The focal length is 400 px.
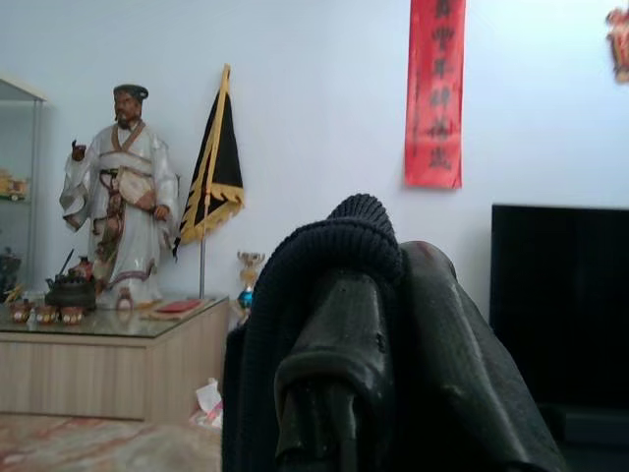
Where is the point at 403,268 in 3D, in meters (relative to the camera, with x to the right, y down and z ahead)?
(0.018, 0.008, 0.079)

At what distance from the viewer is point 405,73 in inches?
57.35

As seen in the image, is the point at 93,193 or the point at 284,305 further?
the point at 93,193

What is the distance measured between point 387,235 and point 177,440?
815 mm

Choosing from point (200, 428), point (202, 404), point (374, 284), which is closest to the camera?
point (374, 284)

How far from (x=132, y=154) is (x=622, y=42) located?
5.763 ft

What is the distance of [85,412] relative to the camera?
85.4cm

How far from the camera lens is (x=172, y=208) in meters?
1.306

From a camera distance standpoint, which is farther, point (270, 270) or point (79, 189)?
point (79, 189)

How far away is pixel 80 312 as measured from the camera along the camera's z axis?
93.0 cm

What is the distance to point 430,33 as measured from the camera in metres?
1.449

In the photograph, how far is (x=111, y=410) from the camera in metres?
0.853

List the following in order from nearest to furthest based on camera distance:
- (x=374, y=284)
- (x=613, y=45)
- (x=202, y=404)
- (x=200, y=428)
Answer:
(x=374, y=284) < (x=200, y=428) < (x=202, y=404) < (x=613, y=45)

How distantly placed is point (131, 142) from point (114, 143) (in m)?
0.054

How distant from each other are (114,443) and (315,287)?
832 millimetres

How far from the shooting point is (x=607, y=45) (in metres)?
1.408

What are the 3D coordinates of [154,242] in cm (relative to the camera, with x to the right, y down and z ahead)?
(-52.6, 4.0, 128.6)

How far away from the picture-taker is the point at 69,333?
866mm

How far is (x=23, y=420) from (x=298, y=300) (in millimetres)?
1017

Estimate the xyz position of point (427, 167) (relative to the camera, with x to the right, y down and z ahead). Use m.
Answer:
(0.409, -0.228, 1.438)

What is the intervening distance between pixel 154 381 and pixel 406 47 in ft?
4.478

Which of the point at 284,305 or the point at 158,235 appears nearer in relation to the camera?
the point at 284,305

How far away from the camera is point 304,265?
74 millimetres
